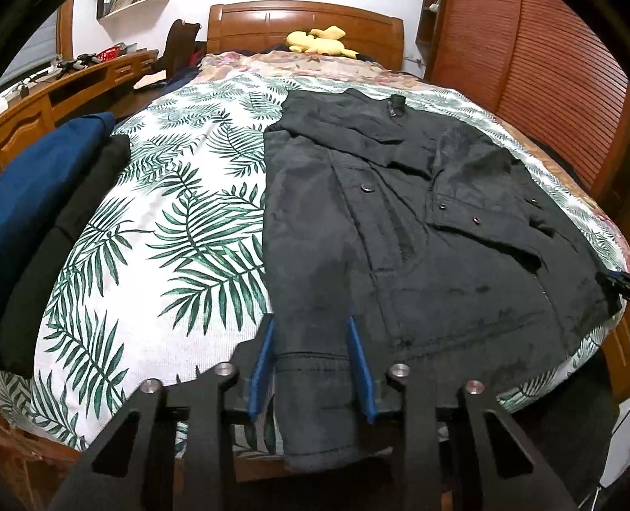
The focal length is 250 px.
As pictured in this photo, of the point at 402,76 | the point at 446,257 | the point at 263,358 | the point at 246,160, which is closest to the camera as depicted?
the point at 263,358

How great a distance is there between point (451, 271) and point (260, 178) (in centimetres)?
20.5

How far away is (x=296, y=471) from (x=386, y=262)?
130 mm

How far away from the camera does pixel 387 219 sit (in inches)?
7.67

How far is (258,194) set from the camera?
23.0 centimetres

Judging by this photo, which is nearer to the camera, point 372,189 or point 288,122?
point 372,189

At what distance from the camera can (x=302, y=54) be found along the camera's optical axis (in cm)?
115.5

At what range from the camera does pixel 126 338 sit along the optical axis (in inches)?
4.27

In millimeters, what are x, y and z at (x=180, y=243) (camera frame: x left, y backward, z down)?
(97, -165, -9)

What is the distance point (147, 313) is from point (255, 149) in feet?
0.843

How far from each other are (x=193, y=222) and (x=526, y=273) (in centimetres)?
29.2

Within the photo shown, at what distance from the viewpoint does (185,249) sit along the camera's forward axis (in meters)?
0.160

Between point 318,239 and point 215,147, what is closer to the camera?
point 318,239

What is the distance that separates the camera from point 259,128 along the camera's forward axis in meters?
0.363

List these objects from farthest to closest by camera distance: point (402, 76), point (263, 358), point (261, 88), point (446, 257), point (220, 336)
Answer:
1. point (402, 76)
2. point (261, 88)
3. point (446, 257)
4. point (220, 336)
5. point (263, 358)

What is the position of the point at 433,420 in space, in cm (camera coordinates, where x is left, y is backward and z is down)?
(-3.3, -5.3, 4.5)

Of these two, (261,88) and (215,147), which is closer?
(215,147)

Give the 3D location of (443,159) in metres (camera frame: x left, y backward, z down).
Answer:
(-0.178, -0.302, -0.134)

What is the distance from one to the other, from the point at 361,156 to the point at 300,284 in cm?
22.3

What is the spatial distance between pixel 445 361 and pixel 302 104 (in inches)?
17.80

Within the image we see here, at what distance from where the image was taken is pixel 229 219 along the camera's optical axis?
0.192m

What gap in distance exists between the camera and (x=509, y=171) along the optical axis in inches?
13.58

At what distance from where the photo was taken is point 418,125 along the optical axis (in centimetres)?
47.4
